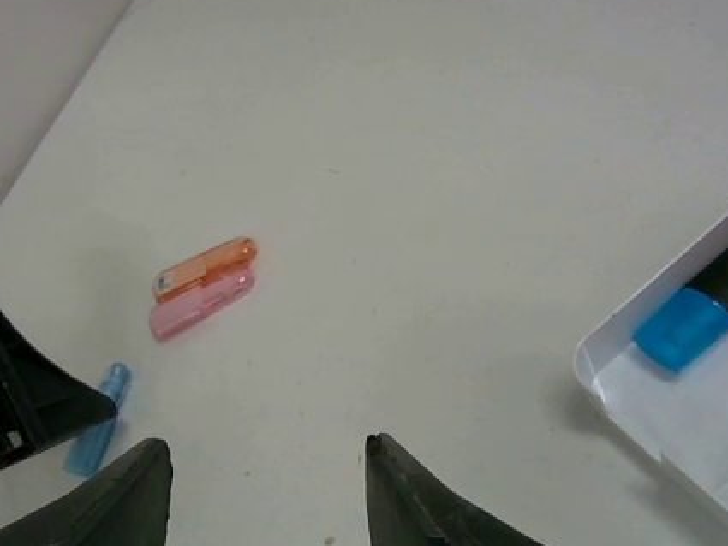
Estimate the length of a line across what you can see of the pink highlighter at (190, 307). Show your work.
Physical span ≈ 8.4 cm
Edge pixels: (151, 328), (253, 274)
Apparent span = √((253 - 151)² + (328 - 274)²) = 115 px
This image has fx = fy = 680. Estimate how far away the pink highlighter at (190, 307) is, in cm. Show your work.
Distance from the camera = focal length · physical span / apparent span = 680 · 8.4 / 115 = 49.7 cm
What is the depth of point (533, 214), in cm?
37.1
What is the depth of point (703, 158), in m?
0.334
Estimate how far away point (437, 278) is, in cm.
38.7
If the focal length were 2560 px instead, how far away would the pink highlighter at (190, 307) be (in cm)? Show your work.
Distance from the camera = focal length · physical span / apparent span = 2560 · 8.4 / 115 = 187.0 cm
